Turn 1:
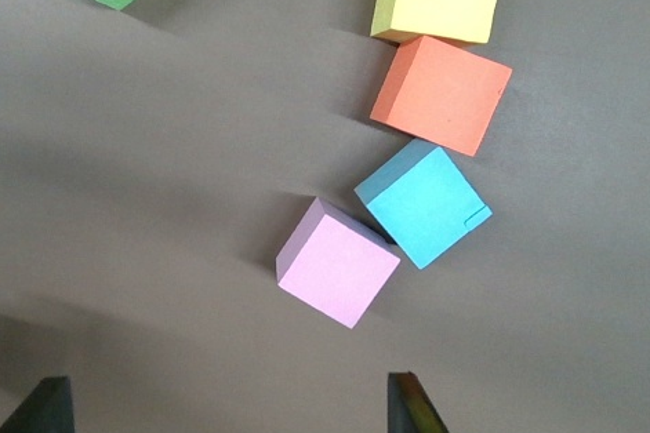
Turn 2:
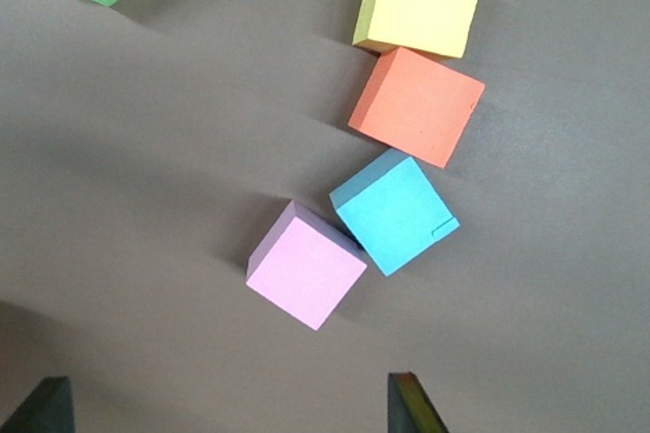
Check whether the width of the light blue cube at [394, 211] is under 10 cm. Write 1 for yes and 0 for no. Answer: 1
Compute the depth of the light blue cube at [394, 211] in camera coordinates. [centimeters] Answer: around 35.7 cm
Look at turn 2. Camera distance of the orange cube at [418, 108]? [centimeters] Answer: around 34.3 cm
